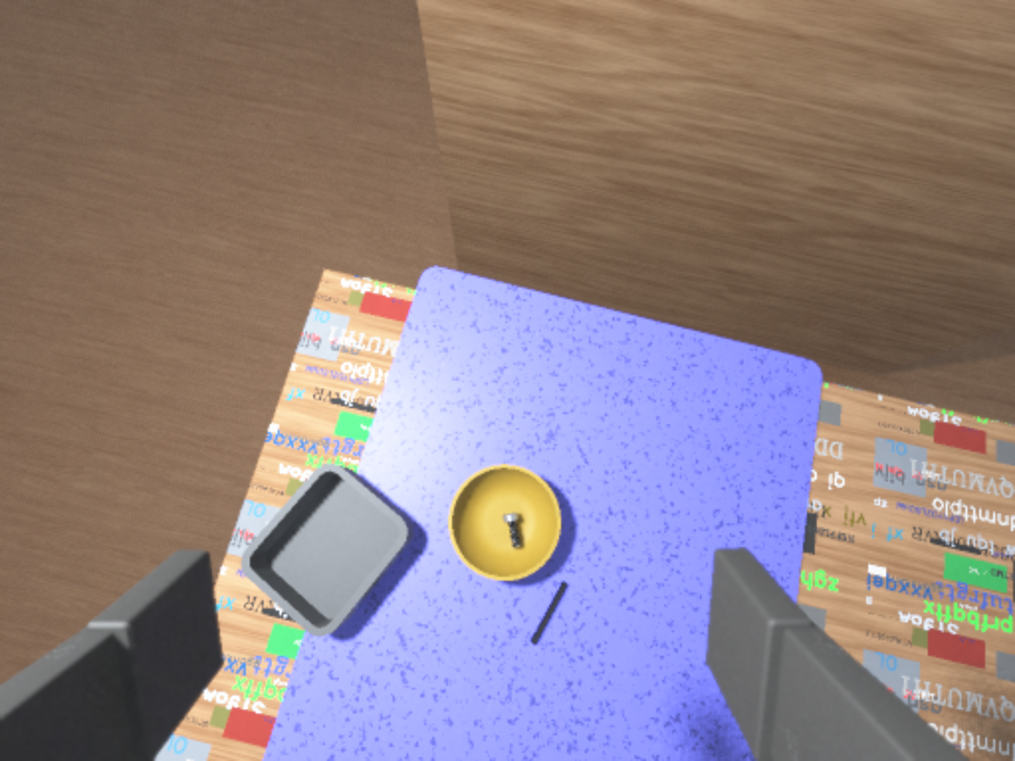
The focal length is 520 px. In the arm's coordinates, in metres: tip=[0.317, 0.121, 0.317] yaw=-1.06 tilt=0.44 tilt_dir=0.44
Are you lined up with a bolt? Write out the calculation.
Bolt: at (512, 528)
Spot straight below the gripper: (486, 534)
Error right in the image ≈ 0.020 m
Error up in the image ≈ 0.005 m
Image right, in the arm's axes = (cos(yaw), sin(yaw)) = (cos(-1.06), sin(-1.06)) = (0.489, -0.872)
Image up, in the arm's axes = (-sin(yaw), cos(yaw)) = (0.872, 0.489)
Move = error right × image right + error up × image up = 0.020 × (0.489, -0.872) + 0.005 × (0.872, 0.489) = (0.014, -0.015) m
Goal = tip + move = (0.317, 0.121) + (0.014, -0.015) = (0.331, 0.106) m
Distance to move = √(0.014² + (-0.015)²) = 0.021 m
Lined up (within 0.02 m)? 0.021 ≥ 0.02, so no
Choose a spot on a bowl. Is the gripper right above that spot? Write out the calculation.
Bowl: at (488, 526)
Spot straight below the gripper: (486, 534)
Error right in the image ≈ 0.001 m
Error up in the image ≈ 0.006 m
Image right, in the arm's axes = (cos(yaw), sin(yaw)) = (cos(-1.06), sin(-1.06)) = (0.489, -0.872)
Image up, in the arm's axes = (-sin(yaw), cos(yaw)) = (0.872, 0.489)
Move = error right × image right + error up × image up = 0.001 × (0.489, -0.872) + 0.006 × (0.872, 0.489) = (0.006, 0.002) m
Goal = tip + move = (0.317, 0.121) + (0.006, 0.002) = (0.323, 0.123) m
Distance to move = √(0.006² + 0.002²) = 0.006 m
Lined up (within 0.02 m)? 0.006 < 0.02, so yes
